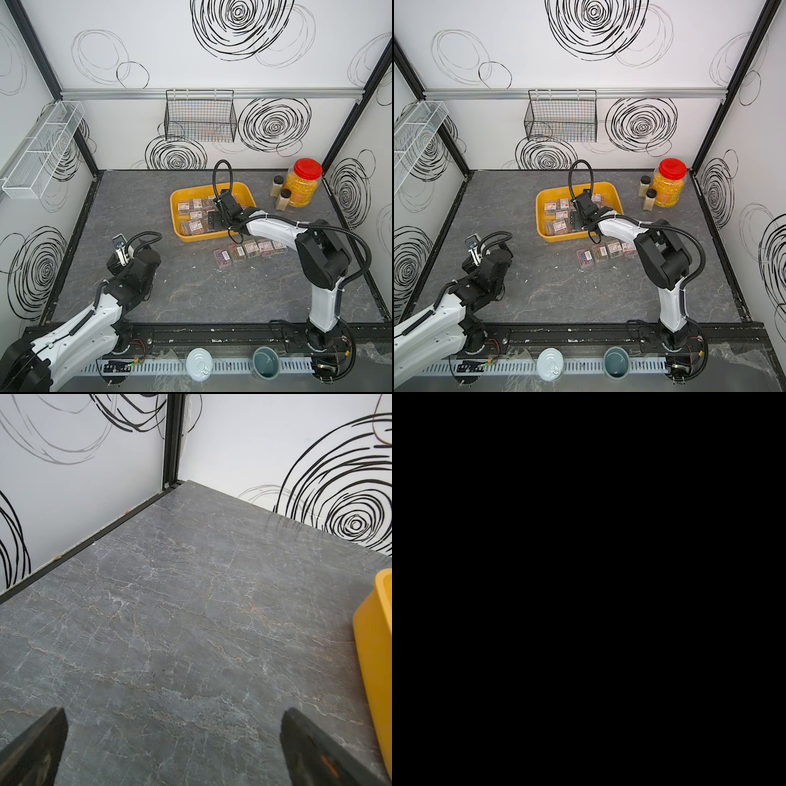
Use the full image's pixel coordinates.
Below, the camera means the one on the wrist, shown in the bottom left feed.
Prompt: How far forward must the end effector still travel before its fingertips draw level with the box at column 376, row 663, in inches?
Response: 4.3 in.

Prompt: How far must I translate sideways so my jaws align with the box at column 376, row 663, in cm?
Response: About 20.6 cm to the right, I think.

